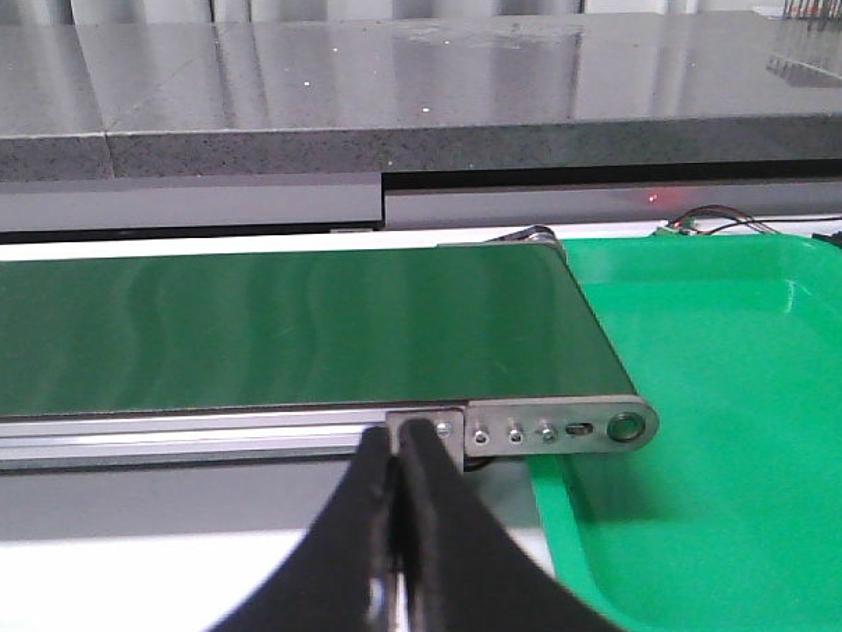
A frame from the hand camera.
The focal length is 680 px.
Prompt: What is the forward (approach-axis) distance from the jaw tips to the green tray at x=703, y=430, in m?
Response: 0.221 m

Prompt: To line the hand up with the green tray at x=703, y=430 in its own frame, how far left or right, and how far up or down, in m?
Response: 0.161 m right; 0.129 m down

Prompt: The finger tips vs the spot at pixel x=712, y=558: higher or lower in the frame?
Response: Higher

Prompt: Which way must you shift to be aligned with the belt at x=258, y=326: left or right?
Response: Left

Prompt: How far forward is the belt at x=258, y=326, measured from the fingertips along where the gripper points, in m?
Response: 0.219 m

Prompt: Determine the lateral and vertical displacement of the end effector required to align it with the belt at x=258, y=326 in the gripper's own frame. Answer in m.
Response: 0.072 m left; 0.068 m down

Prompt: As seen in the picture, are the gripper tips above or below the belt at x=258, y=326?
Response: Below

